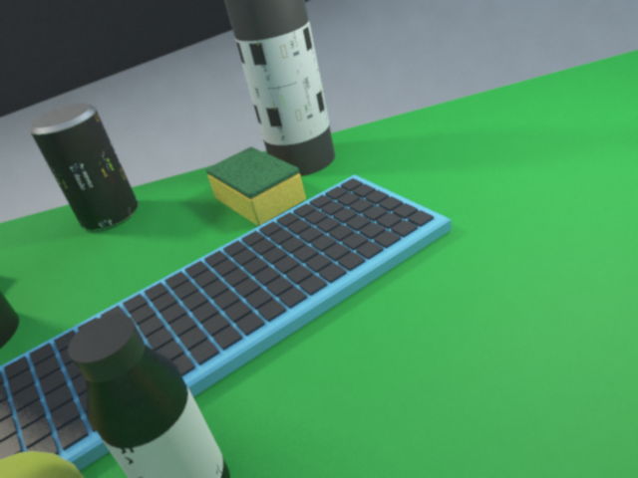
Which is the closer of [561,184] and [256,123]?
[561,184]

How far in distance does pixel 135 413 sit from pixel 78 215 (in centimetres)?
38.8

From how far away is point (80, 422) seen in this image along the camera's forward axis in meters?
0.350

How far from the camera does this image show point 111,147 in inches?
22.33

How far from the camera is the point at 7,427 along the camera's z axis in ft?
1.177

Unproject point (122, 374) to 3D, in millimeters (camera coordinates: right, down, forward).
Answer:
(-87, 60, 241)

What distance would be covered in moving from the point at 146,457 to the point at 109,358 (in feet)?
0.192

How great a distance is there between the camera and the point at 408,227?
1.488ft

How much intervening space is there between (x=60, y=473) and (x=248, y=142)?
6.699 ft

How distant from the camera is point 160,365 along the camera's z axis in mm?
260

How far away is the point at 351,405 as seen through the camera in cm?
34.0

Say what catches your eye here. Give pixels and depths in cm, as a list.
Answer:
- can [85, 165]: 54.3 cm
- bottle [143, 404]: 24.8 cm

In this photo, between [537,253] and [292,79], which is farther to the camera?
[292,79]

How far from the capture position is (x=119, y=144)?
252.4cm

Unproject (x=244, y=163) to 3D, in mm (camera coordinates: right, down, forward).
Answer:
(-77, -78, 567)

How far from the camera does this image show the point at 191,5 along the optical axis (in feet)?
12.258

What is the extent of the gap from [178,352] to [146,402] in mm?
138

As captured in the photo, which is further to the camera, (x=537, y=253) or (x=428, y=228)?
(x=428, y=228)
